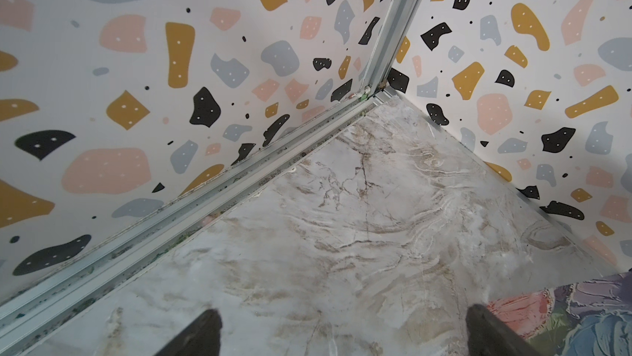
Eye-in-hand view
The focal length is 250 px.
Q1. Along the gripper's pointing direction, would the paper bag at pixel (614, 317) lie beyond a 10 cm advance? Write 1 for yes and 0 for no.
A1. 0

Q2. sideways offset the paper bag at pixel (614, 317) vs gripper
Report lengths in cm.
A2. Probably 18.4 cm to the right.

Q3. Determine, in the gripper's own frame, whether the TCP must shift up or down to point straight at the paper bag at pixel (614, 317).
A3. Move down.

